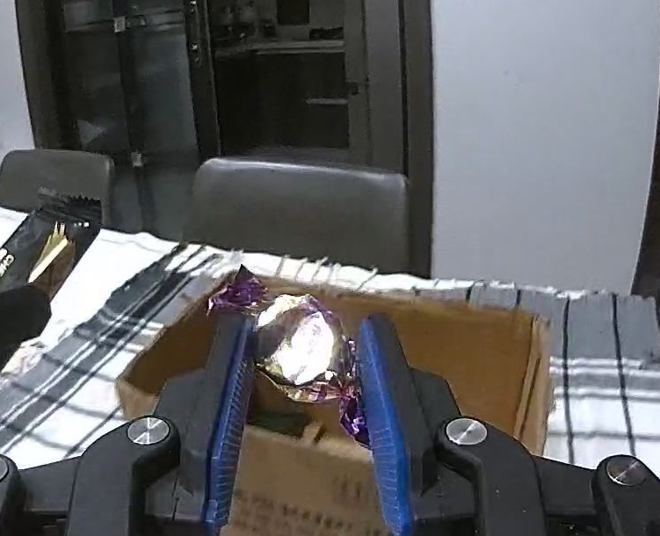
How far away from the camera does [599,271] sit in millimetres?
1373

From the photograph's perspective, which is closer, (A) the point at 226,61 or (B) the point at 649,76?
(B) the point at 649,76

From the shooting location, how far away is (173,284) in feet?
2.295

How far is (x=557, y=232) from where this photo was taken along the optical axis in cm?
136.6

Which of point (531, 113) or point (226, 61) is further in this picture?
point (226, 61)

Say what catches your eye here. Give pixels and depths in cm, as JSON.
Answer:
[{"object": "open cardboard box", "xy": [501, 386], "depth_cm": 36.7}, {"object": "foil-wrapped candy", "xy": [302, 347], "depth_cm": 12.4}]

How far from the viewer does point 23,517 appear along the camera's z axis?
0.067 metres

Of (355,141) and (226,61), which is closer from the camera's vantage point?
(355,141)

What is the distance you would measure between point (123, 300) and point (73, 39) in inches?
62.60

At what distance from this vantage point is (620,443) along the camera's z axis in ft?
1.323

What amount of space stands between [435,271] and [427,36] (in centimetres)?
65.8

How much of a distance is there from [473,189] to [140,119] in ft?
3.918

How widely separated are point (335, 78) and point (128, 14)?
1910mm

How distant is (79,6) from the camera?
1.691 meters

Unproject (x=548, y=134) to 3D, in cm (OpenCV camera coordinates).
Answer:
(55.4, -32.0, 125.5)

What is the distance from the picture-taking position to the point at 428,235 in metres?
1.509

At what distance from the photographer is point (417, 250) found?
154.6 cm

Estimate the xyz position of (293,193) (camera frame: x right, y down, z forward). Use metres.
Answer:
(-0.053, -0.109, 0.792)
